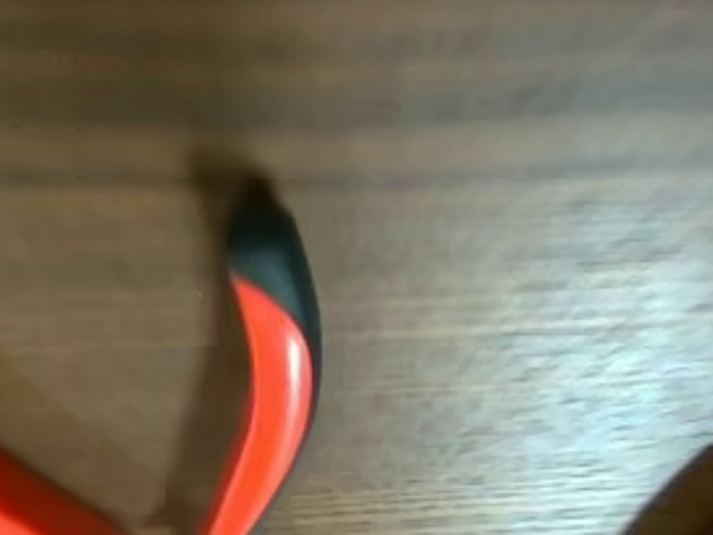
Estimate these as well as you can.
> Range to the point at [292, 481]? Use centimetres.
The camera is 15.8 cm from the point at [292, 481].
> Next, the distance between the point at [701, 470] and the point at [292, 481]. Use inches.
It's about 3.2 in.
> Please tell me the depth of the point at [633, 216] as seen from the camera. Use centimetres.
13.9 cm from the camera.
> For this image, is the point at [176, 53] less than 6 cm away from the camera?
No.
